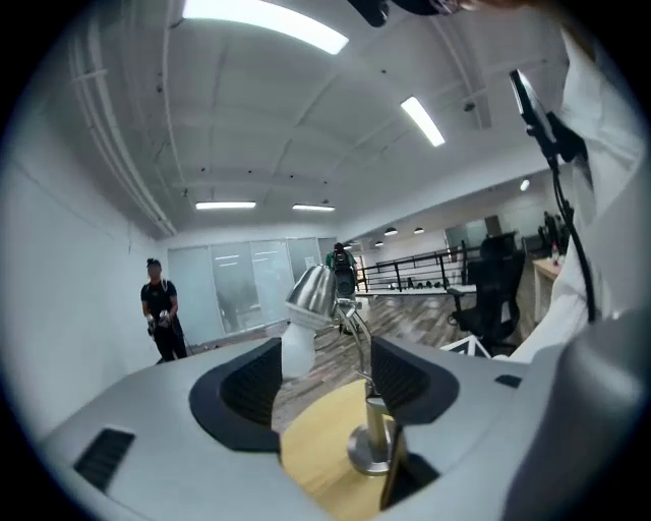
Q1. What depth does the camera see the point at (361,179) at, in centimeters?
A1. 454.8

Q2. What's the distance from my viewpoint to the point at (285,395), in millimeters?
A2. 1243

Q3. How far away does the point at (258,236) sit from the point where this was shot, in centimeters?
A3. 439.7

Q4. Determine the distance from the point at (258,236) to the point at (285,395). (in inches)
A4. 164.1

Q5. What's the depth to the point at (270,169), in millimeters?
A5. 3441

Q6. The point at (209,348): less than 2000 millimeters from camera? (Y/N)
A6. N

